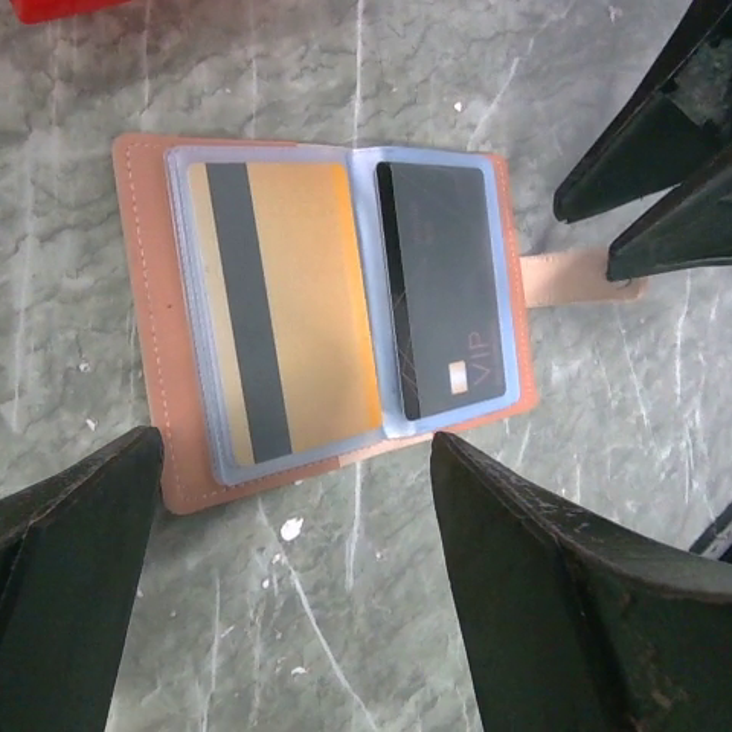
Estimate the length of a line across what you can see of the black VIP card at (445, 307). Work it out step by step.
Actual size ≈ 8.5 cm
Opposite edges: (429, 166), (457, 408)
Size in pixels = √((457 − 429)² + (408 − 166)²) = 244 px
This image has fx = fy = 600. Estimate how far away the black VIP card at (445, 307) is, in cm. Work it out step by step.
Depth = focal length × actual size ÷ size in pixels = 600 × 8.5 ÷ 244 = 20.9 cm
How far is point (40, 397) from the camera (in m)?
0.153
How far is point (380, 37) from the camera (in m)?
0.213
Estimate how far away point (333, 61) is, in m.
0.202
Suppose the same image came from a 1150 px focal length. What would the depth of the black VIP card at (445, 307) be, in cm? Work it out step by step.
Depth = focal length × actual size ÷ size in pixels = 1150 × 8.5 ÷ 244 = 40.1 cm
